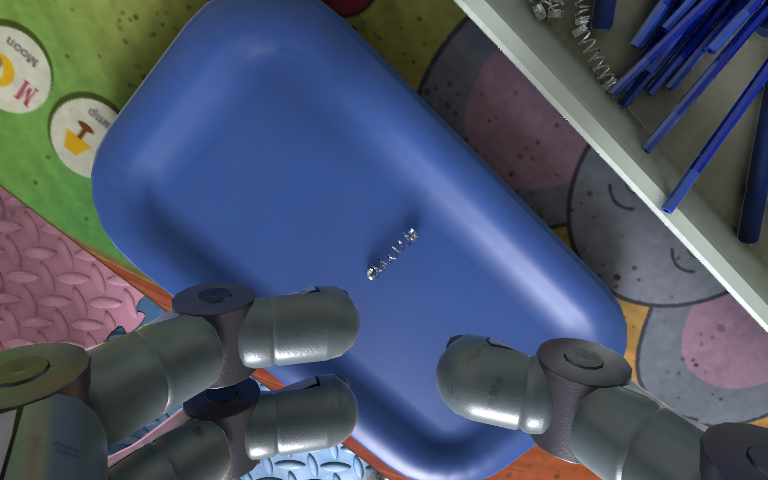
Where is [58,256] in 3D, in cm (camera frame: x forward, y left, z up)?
(50.1, 33.7, -1.7)

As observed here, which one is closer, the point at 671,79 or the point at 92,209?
the point at 671,79

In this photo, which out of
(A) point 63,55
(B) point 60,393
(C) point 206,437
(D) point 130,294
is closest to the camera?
(B) point 60,393

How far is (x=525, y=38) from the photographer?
4.56 inches

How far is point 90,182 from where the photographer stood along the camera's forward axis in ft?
0.52

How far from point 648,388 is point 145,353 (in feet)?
0.56

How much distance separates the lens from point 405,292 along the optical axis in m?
0.15

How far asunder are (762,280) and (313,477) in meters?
0.55

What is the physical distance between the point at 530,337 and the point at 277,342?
94 millimetres

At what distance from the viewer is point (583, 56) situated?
14.0cm

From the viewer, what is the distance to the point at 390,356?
0.530 feet

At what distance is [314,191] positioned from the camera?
145mm

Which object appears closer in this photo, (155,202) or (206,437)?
(206,437)

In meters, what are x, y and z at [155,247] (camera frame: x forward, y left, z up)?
(0.147, 0.069, -0.002)

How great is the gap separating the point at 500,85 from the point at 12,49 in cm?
14.8

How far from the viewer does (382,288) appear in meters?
0.15

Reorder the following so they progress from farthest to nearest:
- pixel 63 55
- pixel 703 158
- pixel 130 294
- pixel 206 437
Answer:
pixel 130 294 > pixel 63 55 > pixel 703 158 > pixel 206 437

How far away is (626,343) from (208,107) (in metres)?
0.15

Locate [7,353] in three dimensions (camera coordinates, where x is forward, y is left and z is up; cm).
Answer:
(7.4, 5.7, -1.7)

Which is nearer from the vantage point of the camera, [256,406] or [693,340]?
[256,406]

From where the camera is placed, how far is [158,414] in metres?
0.08

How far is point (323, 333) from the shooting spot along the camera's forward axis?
0.319 ft
